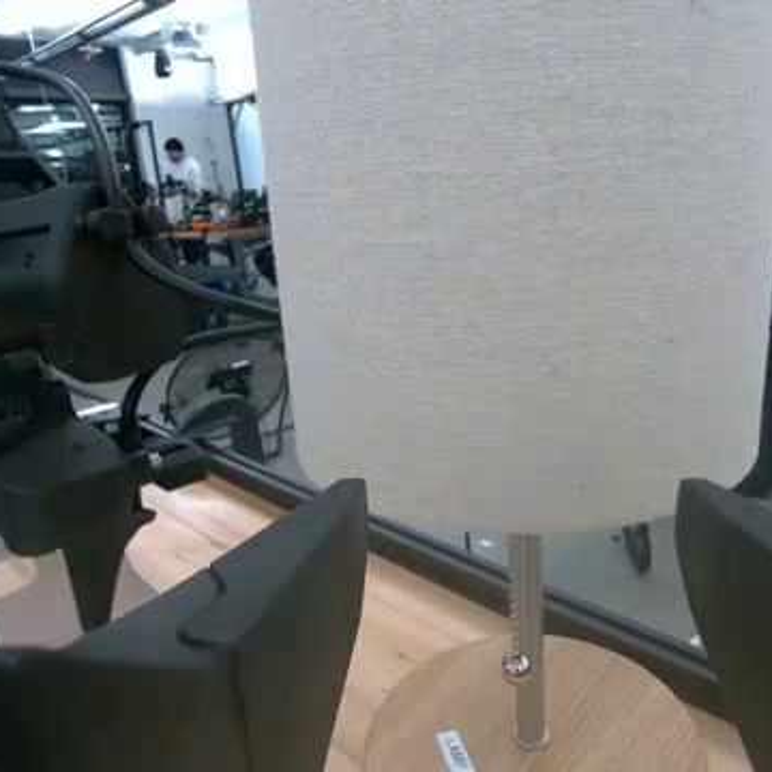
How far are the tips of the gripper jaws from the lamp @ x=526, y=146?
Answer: Around 0.100m.
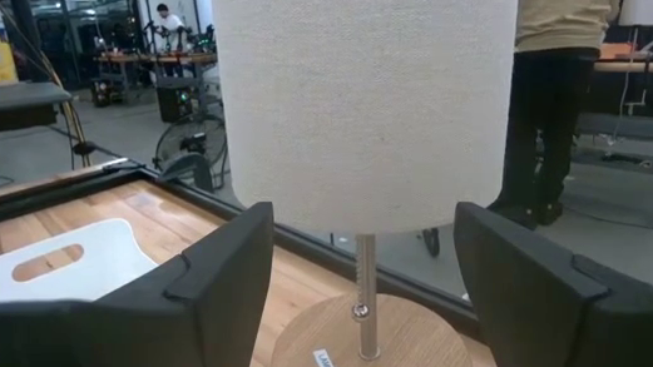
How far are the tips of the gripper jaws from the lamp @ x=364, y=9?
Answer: Around 0.100m.
